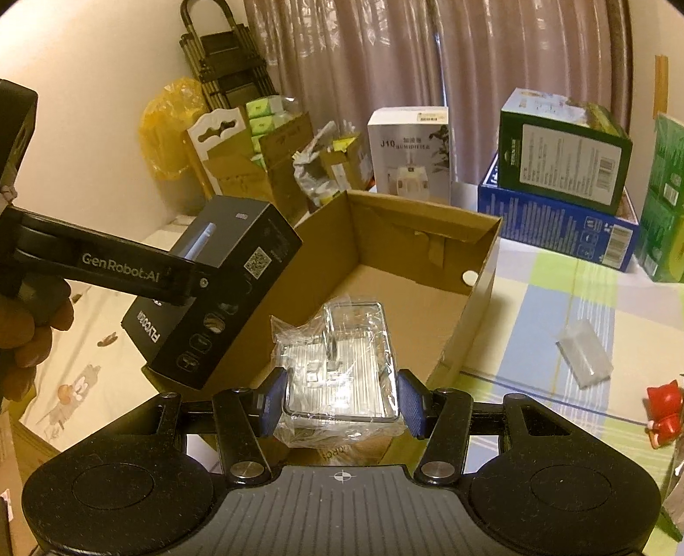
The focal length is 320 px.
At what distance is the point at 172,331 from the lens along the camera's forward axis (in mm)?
174

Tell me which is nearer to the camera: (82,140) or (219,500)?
(219,500)

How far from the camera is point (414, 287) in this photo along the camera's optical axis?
0.449 meters

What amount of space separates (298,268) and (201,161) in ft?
3.664

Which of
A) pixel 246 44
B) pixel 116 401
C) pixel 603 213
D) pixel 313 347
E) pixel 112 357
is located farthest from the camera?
pixel 246 44

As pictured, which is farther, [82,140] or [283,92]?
[283,92]

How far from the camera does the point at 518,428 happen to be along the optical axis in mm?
65

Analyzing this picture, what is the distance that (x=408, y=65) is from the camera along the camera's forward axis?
1267 millimetres

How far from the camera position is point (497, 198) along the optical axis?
1.524 ft

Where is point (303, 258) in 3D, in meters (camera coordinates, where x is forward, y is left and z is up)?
(0.400, 0.047, 0.024)

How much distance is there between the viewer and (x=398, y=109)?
531mm

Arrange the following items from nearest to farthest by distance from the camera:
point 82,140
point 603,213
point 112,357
point 603,213, point 112,357, point 82,140

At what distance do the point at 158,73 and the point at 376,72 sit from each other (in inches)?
42.70

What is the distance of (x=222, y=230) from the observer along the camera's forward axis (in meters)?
0.205

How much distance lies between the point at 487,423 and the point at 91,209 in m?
1.659

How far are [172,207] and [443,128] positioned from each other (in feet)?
4.897

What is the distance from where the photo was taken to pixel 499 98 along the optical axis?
114.0 cm

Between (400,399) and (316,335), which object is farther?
(316,335)

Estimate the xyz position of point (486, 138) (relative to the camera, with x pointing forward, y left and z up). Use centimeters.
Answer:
(131.0, -66.7, 65.6)

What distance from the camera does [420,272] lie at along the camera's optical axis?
1.444 ft

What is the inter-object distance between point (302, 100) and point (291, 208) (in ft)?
2.728

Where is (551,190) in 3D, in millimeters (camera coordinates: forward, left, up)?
(403, -312, 136)

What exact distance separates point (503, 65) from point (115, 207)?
185.6cm
